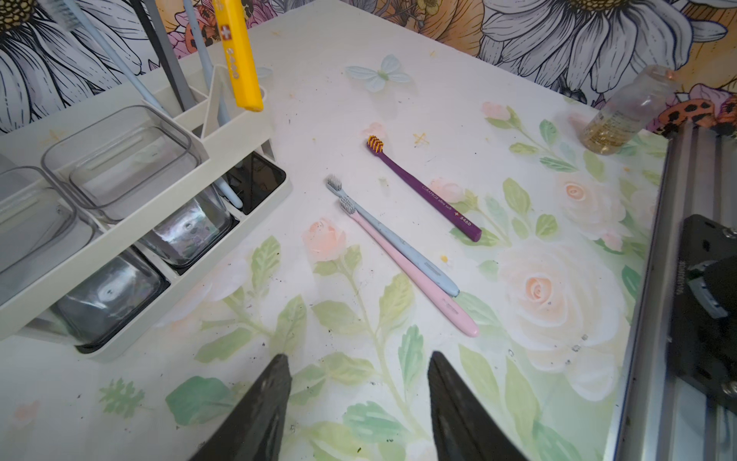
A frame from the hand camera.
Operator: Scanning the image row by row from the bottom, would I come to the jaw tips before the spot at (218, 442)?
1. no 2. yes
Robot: 1
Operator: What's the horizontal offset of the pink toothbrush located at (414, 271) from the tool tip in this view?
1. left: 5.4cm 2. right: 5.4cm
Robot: 2
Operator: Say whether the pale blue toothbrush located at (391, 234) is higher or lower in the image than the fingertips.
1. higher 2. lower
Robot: 1
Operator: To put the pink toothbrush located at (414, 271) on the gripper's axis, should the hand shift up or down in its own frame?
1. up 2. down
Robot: 2
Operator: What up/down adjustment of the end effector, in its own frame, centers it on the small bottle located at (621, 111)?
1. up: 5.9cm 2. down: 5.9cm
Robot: 1
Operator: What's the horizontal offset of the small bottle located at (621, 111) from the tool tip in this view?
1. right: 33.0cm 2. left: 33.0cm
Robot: 1
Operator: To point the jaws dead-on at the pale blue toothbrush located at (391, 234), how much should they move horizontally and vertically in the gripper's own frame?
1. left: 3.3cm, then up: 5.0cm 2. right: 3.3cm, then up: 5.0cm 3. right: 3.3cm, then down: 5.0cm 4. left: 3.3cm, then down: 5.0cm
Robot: 3
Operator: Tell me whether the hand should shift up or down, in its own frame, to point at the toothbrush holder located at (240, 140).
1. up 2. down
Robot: 1
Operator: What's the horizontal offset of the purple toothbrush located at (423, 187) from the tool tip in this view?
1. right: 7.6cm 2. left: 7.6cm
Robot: 1
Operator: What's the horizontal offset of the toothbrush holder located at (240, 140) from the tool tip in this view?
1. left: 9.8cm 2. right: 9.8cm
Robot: 1
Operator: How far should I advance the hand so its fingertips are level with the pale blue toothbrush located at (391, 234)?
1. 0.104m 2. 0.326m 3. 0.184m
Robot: 3
